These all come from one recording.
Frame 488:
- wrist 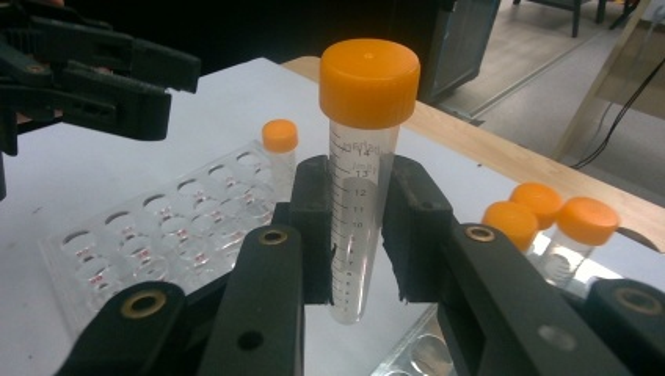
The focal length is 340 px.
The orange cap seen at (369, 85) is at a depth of 5.7 cm.
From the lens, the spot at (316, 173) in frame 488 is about 8.6 cm away.
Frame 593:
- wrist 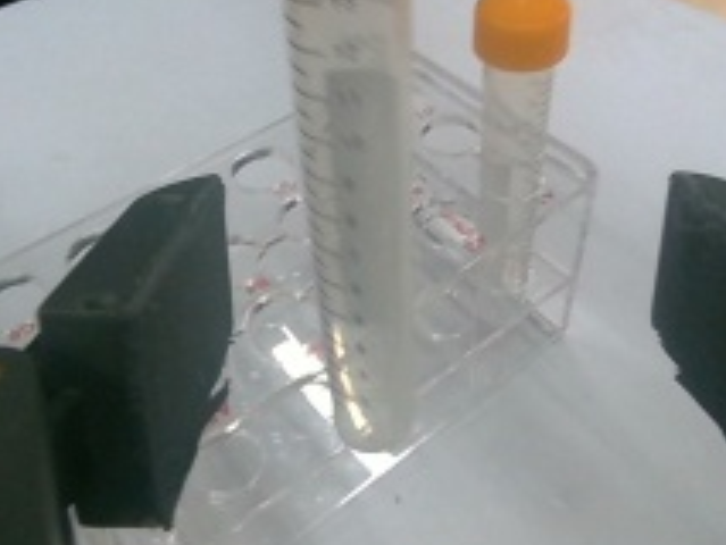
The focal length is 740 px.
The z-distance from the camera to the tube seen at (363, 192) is 10.0 cm.
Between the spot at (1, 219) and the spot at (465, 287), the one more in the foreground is the spot at (465, 287).
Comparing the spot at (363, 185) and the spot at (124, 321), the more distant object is the spot at (363, 185).
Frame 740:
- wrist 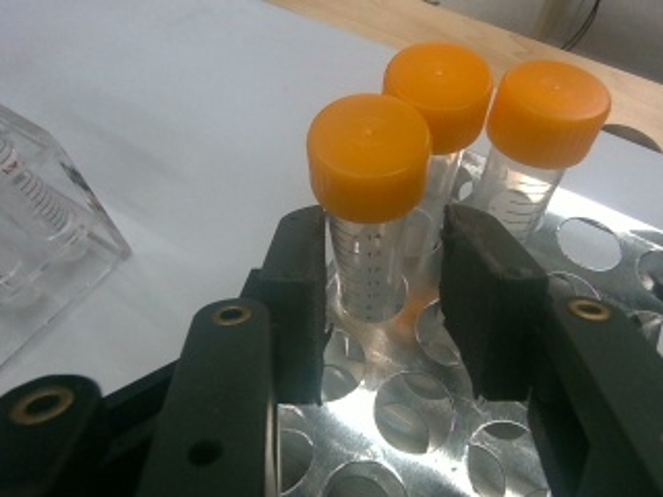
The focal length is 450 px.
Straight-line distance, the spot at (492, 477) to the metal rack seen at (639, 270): 7.4 cm.
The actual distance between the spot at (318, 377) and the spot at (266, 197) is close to 16.4 cm.
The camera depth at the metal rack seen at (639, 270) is 12.4 cm.
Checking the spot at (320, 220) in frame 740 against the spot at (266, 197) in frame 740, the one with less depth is the spot at (320, 220) in frame 740.
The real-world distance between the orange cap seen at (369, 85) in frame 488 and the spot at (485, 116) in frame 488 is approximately 194.0 cm.
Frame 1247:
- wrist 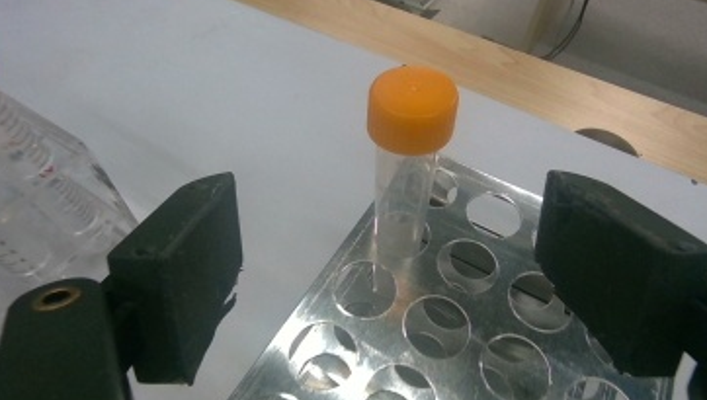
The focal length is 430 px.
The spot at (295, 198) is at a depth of 24.0 cm.
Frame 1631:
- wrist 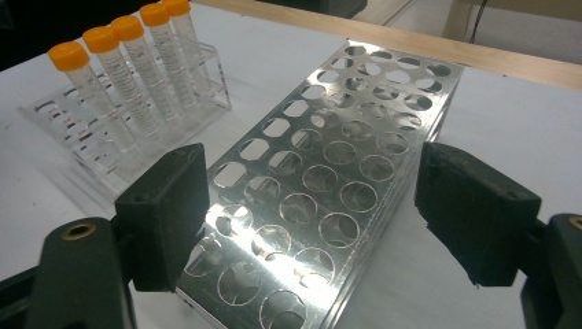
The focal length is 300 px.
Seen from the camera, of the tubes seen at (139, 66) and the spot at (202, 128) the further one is the spot at (202, 128).
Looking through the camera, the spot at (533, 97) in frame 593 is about 16.7 cm away.
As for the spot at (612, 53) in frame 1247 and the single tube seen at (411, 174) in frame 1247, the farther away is the spot at (612, 53) in frame 1247.
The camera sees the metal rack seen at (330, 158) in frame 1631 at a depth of 17.8 cm.
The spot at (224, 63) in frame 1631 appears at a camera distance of 40.7 cm.
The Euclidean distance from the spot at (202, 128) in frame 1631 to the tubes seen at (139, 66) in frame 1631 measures 9.1 cm.
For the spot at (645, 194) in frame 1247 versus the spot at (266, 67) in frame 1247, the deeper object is the spot at (266, 67) in frame 1247.
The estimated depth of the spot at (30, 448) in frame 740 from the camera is 5.1 cm.
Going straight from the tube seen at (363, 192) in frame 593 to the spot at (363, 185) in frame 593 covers 0.1 cm.
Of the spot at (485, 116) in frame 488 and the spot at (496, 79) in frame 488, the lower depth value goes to the spot at (485, 116) in frame 488.
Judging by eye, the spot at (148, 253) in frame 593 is 8.0 cm from the camera.
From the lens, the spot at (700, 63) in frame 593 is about 33.7 cm away.
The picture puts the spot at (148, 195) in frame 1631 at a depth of 7.1 cm.
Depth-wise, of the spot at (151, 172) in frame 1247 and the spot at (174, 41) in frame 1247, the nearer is the spot at (151, 172) in frame 1247.
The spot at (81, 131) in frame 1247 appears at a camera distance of 26.6 cm.
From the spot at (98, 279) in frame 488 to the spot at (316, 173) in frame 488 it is 17.0 cm.
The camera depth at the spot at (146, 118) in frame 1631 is 26.1 cm.
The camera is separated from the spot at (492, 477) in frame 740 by 9.7 cm.
